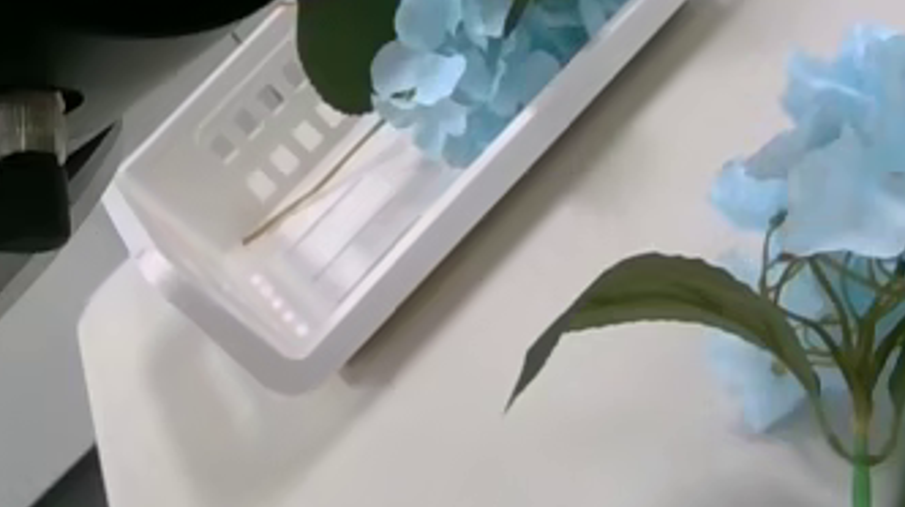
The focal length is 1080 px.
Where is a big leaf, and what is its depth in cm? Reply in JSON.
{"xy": [336, 34], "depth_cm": 63.0}
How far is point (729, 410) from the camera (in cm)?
39.1
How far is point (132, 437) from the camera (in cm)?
71.6
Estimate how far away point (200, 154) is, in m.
0.781
